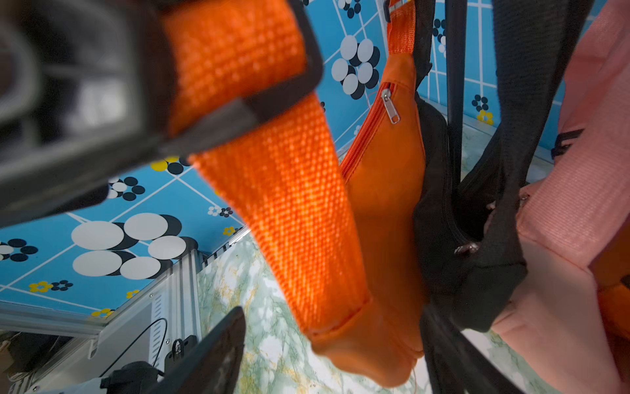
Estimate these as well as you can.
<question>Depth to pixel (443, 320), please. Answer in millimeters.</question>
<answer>80</answer>
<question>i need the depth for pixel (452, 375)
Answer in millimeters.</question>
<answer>70</answer>
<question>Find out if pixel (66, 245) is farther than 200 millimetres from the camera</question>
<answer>Yes</answer>
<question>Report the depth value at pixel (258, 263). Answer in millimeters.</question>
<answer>495</answer>
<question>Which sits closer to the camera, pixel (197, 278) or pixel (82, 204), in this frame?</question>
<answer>pixel (82, 204)</answer>
